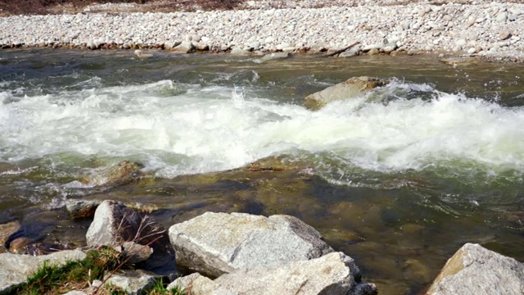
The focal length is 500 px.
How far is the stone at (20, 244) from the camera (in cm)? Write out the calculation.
Edge pixels: (9, 243), (31, 243)
True size ≈ 23.8 cm
Size in pixels = 31 - 9 = 22 px
Distance from the camera = focal length × true size / size in pixels = 500 × 23.8 / 22 = 540.9 cm
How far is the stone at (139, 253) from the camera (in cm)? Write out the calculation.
Edge pixels: (123, 251), (153, 251)
True size ≈ 28.4 cm
Size in pixels = 153 - 123 = 30 px
Distance from the camera = focal length × true size / size in pixels = 500 × 28.4 / 30 = 473.3 cm
